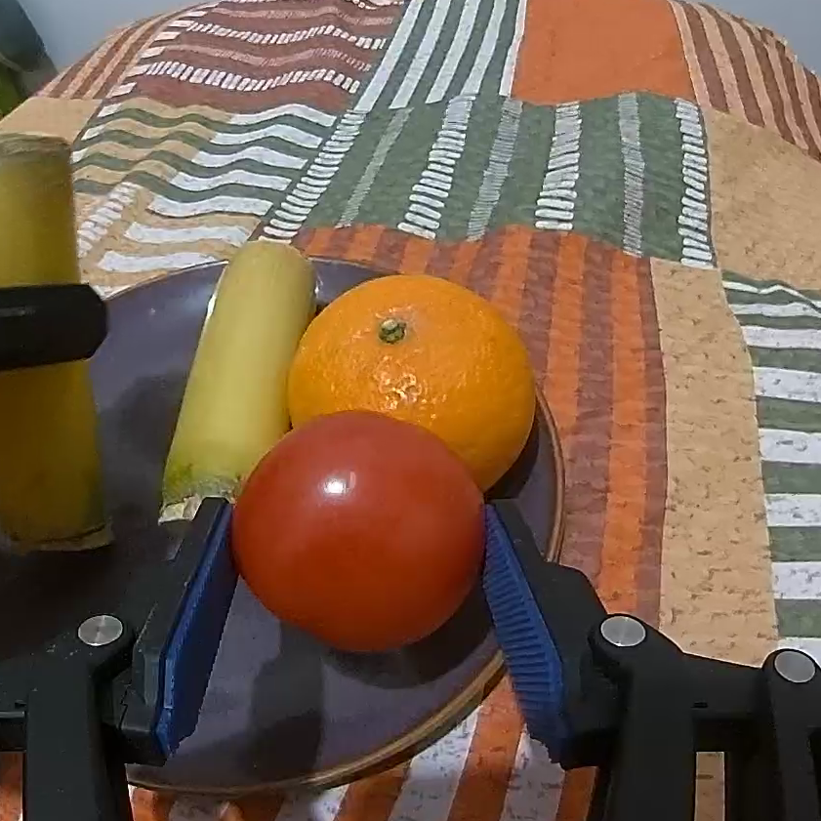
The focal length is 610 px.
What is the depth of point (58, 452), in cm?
13.9
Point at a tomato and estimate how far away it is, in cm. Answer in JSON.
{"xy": [361, 522], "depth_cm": 9.8}
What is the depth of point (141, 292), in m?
0.229
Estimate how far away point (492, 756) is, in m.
0.116
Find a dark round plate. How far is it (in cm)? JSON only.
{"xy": [297, 712], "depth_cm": 12.5}
